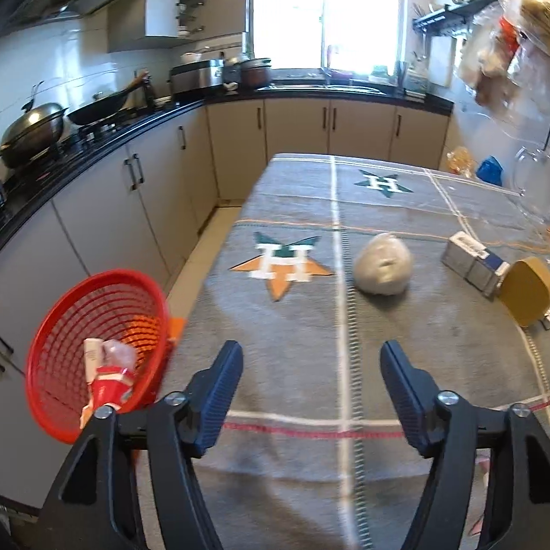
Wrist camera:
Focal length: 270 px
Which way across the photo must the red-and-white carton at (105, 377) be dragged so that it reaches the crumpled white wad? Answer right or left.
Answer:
right
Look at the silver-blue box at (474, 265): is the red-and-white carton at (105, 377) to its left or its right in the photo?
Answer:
left
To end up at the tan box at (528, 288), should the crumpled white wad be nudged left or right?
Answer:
right
